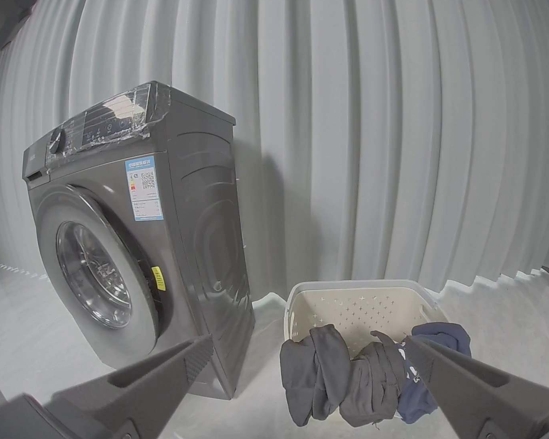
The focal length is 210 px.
[INFO] greater camera distance (the basket at (361, 302), the draped clothes at (356, 381)): The basket.
[INFO] the spot at pixel (148, 226)-the spot at pixel (362, 284) closer to camera: The spot at pixel (148, 226).
[INFO] the spot at pixel (239, 225) depth (from camera): 71.5 cm.
